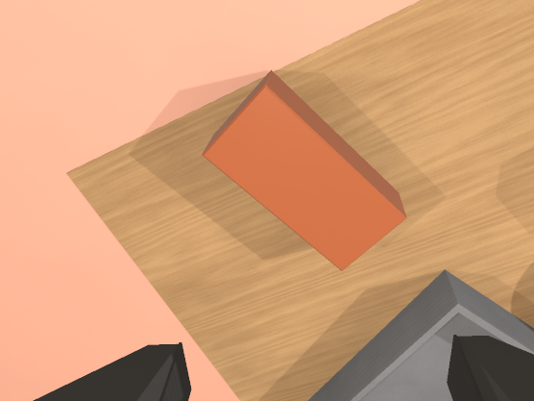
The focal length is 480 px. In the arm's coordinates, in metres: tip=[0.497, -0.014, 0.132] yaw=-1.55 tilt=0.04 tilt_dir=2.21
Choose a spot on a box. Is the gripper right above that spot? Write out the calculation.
Box: pixel (304, 173)
Where the gripper would land: (319, 176)
Error right in the image ≈ -0.006 m
Error up in the image ≈ 0.001 m
Image right, in the arm's axes = (cos(yaw), sin(yaw)) = (cos(-1.55), sin(-1.55)) = (0.021, -1.000)
Image up, in the arm's axes = (-sin(yaw), cos(yaw)) = (1.000, 0.021)
Move = error right × image right + error up × image up = -0.006 × (0.021, -1.000) + 0.001 × (1.000, 0.021) = (0.001, 0.006) m
New position = tip + move = (0.497, -0.014) + (0.001, 0.006) = (0.498, -0.008) m
Length of the move = √(0.001² + 0.006²) = 0.006 m
Lined up (within 0.02 m)? 0.006 < 0.02, so yes
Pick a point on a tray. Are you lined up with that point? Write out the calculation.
Tray: pixel (416, 387)
Where the gripper would land: (319, 176)
Error right in the image ≈ 0.057 m
Error up in the image ≈ -0.154 m
Image right, in the arm's axes = (cos(yaw), sin(yaw)) = (cos(-1.55), sin(-1.55)) = (0.021, -1.000)
Image up, in the arm's axes = (-sin(yaw), cos(yaw)) = (1.000, 0.021)
Move = error right × image right + error up × image up = 0.057 × (0.021, -1.000) + (-0.154) × (1.000, 0.021) = (-0.153, -0.060) m
New position = tip + move = (0.497, -0.014) + (-0.153, -0.060) = (0.344, -0.074) m
Length of the move = √((-0.153)² + (-0.060)²) = 0.164 m
Lined up (within 0.02 m)? 0.164 ≥ 0.02, so no
